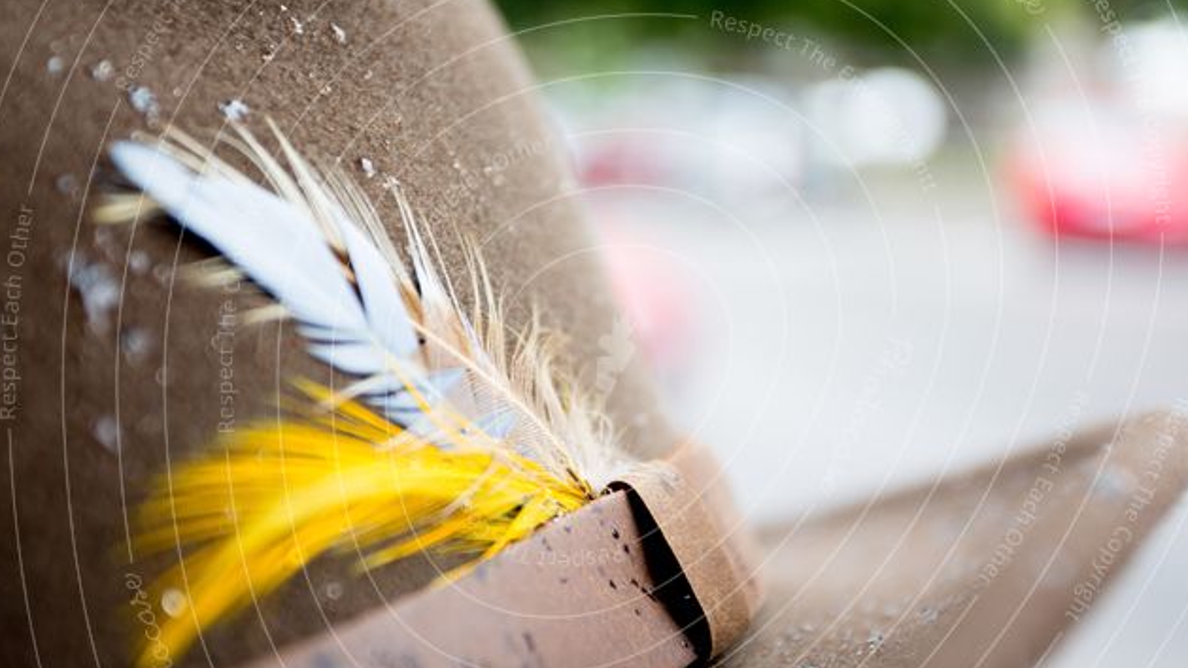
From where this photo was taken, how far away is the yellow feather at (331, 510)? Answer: 21.9 cm or so.
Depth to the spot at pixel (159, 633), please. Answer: Approximately 20.8 cm.
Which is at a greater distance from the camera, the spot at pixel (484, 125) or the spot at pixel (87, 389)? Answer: It's the spot at pixel (484, 125).
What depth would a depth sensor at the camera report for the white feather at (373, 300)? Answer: 21.7 cm or so.
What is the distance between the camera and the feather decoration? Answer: It's roughly 22.0 cm from the lens.
